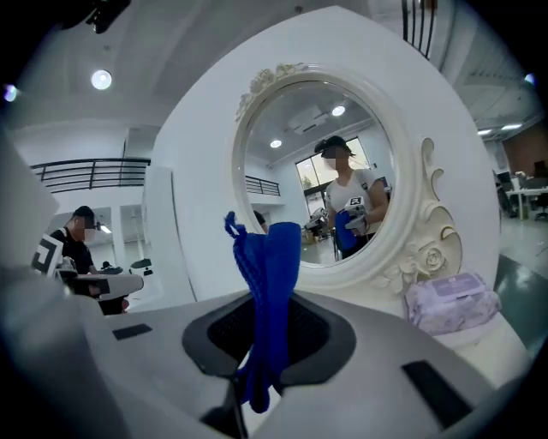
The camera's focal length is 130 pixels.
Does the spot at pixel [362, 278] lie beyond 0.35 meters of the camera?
No
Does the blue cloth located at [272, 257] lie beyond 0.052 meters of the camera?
Yes
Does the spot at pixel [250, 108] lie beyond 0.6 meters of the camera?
No
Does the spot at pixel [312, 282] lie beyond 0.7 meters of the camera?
No
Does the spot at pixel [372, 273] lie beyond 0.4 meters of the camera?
No
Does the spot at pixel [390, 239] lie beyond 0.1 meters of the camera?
Yes
